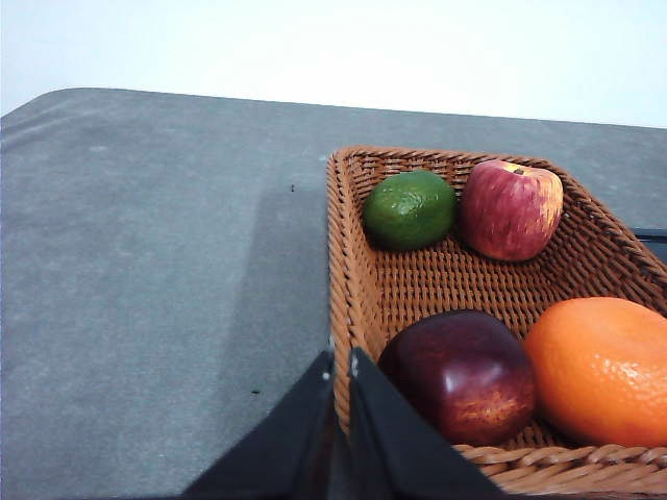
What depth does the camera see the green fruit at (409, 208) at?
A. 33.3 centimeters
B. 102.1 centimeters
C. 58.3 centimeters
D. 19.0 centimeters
A

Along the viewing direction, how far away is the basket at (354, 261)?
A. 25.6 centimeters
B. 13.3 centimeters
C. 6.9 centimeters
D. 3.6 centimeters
A

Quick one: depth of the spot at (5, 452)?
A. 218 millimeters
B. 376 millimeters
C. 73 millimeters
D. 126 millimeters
A

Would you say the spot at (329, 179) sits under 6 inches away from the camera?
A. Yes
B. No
B

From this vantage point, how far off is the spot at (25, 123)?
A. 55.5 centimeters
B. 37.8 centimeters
A

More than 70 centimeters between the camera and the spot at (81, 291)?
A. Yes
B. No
B

